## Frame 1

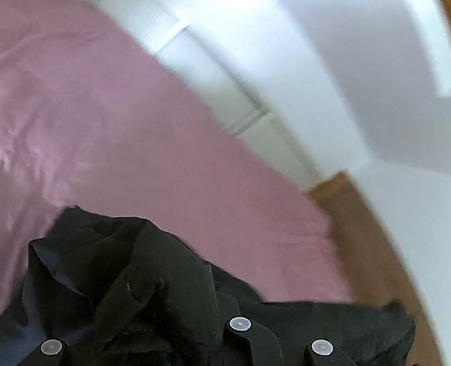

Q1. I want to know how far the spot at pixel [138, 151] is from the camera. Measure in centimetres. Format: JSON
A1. {"estimate_cm": 62.3}

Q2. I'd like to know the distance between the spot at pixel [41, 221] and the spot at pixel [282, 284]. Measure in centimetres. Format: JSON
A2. {"estimate_cm": 79.4}

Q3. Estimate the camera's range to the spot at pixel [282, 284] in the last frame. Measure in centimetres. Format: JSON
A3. {"estimate_cm": 86.7}

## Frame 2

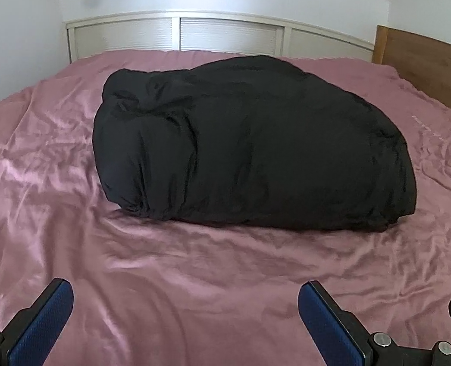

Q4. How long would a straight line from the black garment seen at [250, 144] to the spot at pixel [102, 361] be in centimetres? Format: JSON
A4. {"estimate_cm": 29.1}

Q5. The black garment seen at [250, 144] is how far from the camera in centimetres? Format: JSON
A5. {"estimate_cm": 32.6}

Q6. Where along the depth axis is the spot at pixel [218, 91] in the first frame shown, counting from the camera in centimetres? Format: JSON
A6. {"estimate_cm": 150.5}

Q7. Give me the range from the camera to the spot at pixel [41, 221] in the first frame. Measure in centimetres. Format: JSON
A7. {"estimate_cm": 28.1}

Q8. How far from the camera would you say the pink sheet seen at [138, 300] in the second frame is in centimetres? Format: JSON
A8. {"estimate_cm": 25.0}

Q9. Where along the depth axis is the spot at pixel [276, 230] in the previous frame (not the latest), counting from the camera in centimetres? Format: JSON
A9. {"estimate_cm": 109.9}

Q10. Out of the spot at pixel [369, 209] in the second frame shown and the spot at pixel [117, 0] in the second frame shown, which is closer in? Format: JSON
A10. {"estimate": "spot at pixel [369, 209] in the second frame shown"}

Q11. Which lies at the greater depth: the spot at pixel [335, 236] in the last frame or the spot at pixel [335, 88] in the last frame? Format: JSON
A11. {"estimate": "spot at pixel [335, 88] in the last frame"}

